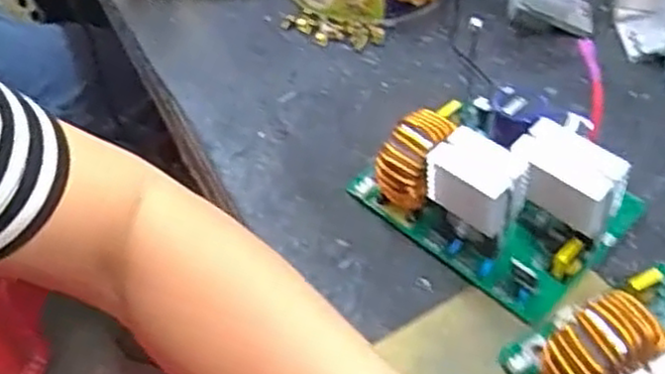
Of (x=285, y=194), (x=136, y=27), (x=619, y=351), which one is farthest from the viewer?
(x=136, y=27)

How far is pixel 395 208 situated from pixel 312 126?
103 mm

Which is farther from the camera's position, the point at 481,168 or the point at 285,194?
the point at 285,194

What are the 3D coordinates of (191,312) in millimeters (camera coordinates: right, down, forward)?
(-61, 55, 331)

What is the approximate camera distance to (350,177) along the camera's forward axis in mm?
477

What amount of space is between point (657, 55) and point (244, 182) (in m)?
0.336

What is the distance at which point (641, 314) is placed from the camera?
324 mm

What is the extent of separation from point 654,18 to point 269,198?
13.56 inches

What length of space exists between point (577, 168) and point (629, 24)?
25.8 centimetres

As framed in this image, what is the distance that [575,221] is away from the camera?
383mm

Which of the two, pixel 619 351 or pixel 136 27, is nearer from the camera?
pixel 619 351

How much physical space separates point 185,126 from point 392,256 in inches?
7.59

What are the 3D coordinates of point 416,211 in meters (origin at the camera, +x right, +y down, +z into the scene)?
(0.054, 0.015, 0.440)

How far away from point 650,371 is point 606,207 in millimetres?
99

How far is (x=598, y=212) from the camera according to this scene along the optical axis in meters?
0.367

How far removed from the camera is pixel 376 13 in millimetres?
591

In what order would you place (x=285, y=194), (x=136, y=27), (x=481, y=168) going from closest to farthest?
(x=481, y=168) < (x=285, y=194) < (x=136, y=27)

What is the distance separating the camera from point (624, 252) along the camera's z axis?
0.422 meters

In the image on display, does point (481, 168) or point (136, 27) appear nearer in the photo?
point (481, 168)

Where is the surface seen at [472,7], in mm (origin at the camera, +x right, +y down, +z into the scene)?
(123, -156, 604)

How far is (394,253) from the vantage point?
0.433 meters

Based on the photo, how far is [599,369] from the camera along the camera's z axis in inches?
12.57

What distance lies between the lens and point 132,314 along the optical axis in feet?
1.157
